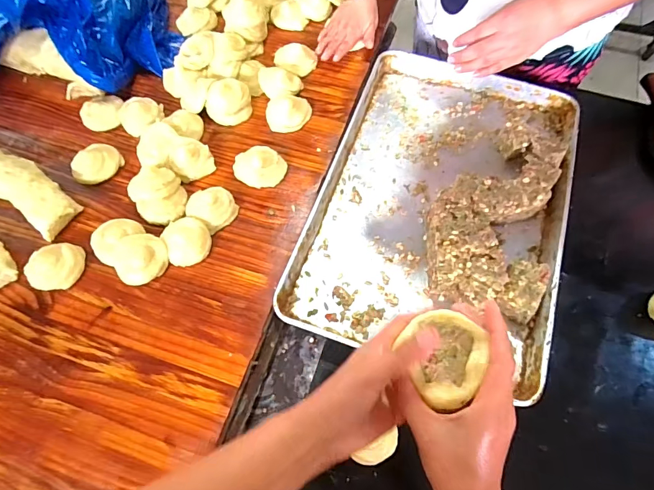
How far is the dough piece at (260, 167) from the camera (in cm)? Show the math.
Opposite edges: (232, 167), (287, 167)
True size ~ 9.9 cm
Size in pixels = 287 - 232 = 55 px
Focal length ~ 390 px
Distance from the camera = focal length * true size / size in pixels = 390 * 9.9 / 55 = 70.2 cm
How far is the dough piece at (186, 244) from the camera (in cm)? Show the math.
Opposite edges: (179, 218), (196, 264)
True size ~ 7.8 cm
Size in pixels = sqrt((196 - 179)**2 + (264 - 218)**2) = 49 px
Distance from the camera = focal length * true size / size in pixels = 390 * 7.8 / 49 = 62.1 cm
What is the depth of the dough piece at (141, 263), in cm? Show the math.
Opposite edges: (113, 260), (168, 260)
True size ~ 8.8 cm
Size in pixels = 168 - 113 = 55 px
Distance from the camera = focal length * true size / size in pixels = 390 * 8.8 / 55 = 62.4 cm
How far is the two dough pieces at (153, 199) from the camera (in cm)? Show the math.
Opposite edges: (127, 193), (187, 194)
True size ~ 10.0 cm
Size in pixels = sqrt((187 - 127)**2 + (194 - 193)**2) = 60 px
Distance from the camera = focal length * true size / size in pixels = 390 * 10.0 / 60 = 65.0 cm
